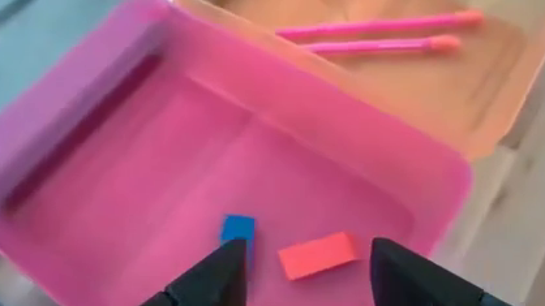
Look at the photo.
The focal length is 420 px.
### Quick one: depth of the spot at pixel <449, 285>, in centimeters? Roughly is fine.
Somewhere near 8 cm.

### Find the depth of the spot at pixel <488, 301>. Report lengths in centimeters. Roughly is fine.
The spot at pixel <488, 301> sits about 7 cm away.

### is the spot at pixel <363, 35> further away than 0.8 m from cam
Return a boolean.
False

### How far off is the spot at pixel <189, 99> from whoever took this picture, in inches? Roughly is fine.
Close to 13 in.

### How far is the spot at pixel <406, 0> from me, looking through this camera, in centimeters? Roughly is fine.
That's 38 cm.

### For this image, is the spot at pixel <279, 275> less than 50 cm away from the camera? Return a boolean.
True

